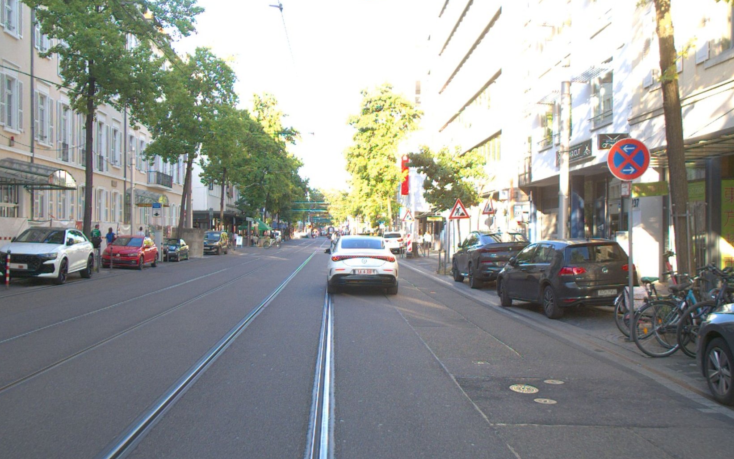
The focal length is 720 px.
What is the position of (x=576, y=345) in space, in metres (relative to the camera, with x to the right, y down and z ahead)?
(2.97, 1.56, 10.30)

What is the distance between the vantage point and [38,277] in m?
21.8

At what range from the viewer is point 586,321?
506 inches

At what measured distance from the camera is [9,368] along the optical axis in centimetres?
801

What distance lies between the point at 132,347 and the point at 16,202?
2601cm

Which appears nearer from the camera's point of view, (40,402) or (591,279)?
(40,402)

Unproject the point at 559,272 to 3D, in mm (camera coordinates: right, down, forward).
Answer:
(3658, 782, 13784)

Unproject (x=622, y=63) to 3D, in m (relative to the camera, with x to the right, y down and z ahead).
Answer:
(7.90, -4.91, 22.54)

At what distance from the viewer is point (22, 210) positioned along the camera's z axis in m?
32.4

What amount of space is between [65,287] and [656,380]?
58.4 ft

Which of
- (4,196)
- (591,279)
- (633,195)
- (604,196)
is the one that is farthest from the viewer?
(4,196)

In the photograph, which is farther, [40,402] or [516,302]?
[516,302]

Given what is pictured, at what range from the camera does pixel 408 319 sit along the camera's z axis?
1291 cm

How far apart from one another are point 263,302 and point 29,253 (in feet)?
33.1

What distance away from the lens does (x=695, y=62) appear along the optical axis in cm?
1792

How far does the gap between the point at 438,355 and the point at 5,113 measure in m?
27.6

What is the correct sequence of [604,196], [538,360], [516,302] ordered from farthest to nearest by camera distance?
[604,196] → [516,302] → [538,360]

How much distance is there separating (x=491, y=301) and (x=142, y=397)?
11.7 metres

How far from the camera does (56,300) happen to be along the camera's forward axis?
53.3ft

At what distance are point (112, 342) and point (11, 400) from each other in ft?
11.4

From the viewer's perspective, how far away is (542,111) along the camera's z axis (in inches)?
1240

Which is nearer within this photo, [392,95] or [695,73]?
[695,73]

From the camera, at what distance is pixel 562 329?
1198 cm
